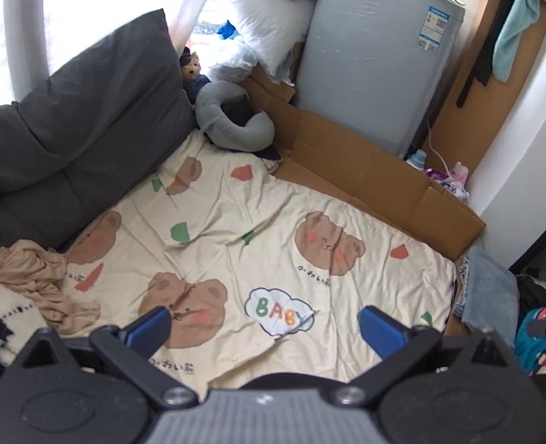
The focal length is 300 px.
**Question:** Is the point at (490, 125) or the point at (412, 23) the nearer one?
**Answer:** point at (412, 23)

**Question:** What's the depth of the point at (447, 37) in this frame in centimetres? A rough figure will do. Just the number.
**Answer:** 61

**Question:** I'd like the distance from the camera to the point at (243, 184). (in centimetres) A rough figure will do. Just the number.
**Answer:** 87

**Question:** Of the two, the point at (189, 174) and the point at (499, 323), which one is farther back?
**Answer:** point at (189, 174)

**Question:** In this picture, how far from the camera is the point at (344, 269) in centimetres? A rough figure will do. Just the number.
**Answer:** 77

